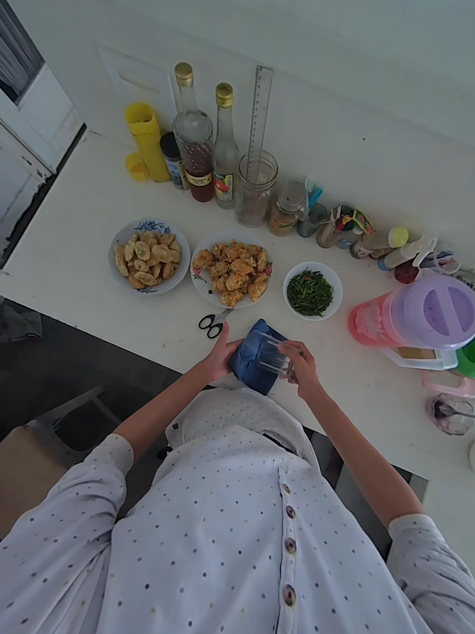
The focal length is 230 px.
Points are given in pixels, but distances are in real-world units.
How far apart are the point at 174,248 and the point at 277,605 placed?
1.945ft

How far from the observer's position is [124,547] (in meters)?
0.17

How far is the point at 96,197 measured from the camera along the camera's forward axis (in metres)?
0.65

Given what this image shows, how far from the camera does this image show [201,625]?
14.1 centimetres

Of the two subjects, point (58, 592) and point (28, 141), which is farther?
point (28, 141)

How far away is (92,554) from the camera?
0.558 feet

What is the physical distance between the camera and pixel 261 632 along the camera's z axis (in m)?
0.15

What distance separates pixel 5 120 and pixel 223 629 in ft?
5.88

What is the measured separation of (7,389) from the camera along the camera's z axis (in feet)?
3.83

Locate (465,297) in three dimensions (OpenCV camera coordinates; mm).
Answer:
(380, -33, 382)

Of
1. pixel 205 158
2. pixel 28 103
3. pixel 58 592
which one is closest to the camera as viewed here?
pixel 58 592

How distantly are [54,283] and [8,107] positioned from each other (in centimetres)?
115.6

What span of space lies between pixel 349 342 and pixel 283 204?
374mm

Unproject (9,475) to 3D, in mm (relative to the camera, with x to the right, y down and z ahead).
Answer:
(-743, 517, 745)

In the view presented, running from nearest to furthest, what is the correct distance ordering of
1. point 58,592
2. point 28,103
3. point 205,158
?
1. point 58,592
2. point 205,158
3. point 28,103

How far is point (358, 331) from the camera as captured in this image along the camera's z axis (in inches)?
21.79

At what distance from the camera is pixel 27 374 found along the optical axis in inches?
47.65

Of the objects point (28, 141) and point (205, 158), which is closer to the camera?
point (205, 158)

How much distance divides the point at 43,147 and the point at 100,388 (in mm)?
1342

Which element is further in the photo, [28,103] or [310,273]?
[28,103]

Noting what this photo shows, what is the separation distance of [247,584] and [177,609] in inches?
2.02

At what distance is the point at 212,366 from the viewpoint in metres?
0.47

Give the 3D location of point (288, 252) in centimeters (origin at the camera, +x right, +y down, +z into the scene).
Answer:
(14.4, -18.1, 63.8)
